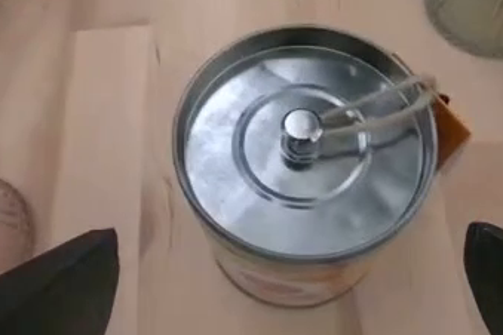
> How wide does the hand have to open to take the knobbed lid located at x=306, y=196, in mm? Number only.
74
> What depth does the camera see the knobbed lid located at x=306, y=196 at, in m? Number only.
0.135
